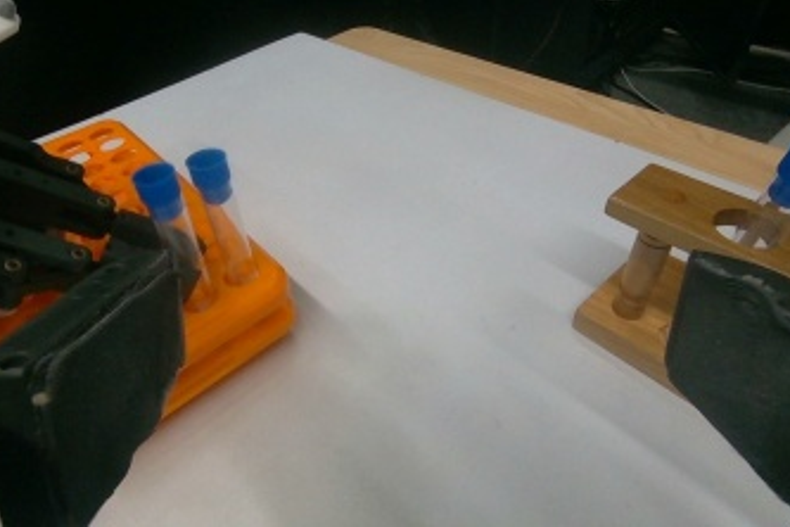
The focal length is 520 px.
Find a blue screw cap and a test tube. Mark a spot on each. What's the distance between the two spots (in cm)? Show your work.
Blue screw cap: pixel (157, 186), depth: about 19.5 cm
Test tube: pixel (207, 164), depth: about 20.6 cm
Difference across the image: about 1.8 cm
Depth difference = 20.6 - 19.5 = 1.1 cm
Distance = sqrt(difference across the image^2 + depth difference^2) = sqrt(1.8^2 + 1.1^2) = 2.1 cm
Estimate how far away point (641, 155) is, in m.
0.372
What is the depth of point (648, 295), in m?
0.239
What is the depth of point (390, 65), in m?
0.529
